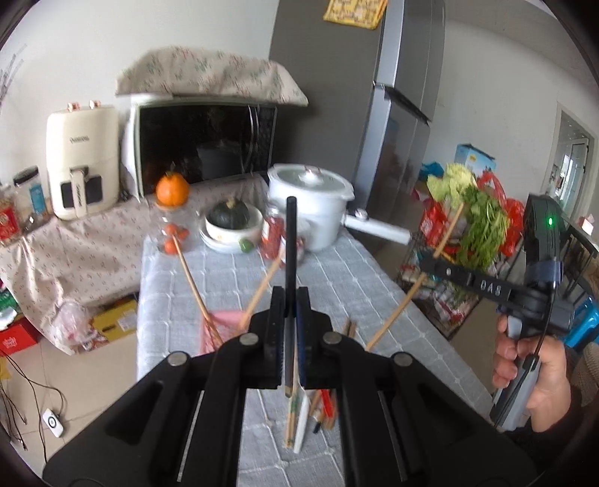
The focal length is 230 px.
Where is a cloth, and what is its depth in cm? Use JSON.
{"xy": [175, 70], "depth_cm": 38.0}
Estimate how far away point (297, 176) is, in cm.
61.8
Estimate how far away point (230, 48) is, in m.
0.701
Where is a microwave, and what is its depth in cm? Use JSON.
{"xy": [204, 139], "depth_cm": 56.6}
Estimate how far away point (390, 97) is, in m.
0.583
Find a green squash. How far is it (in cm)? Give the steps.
Pixel: (231, 214)
Endpoints: (214, 206), (248, 223)
Apparent size = √((248 - 214)² + (223 - 206)²) = 38 px
True size ≈ 9.8 cm
Distance = focal length × true size / apparent size = 230 × 9.8 / 38 = 59.3 cm
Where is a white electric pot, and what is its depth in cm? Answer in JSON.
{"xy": [323, 193], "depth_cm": 53.2}
